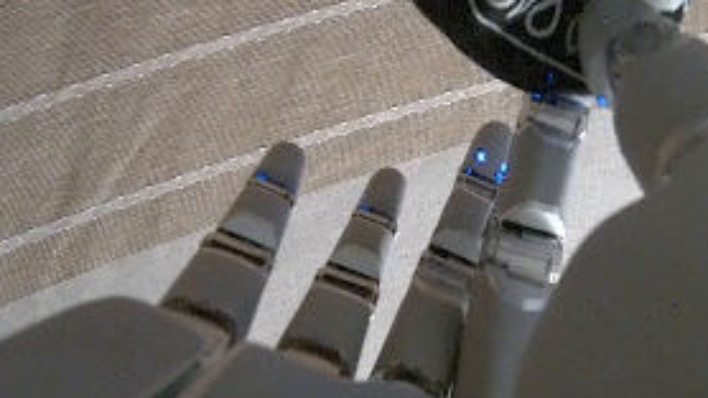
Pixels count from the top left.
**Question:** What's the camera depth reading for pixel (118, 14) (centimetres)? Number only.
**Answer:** 61

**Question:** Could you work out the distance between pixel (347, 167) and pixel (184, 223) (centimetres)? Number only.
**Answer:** 18

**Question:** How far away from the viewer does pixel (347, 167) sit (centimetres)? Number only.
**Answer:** 65

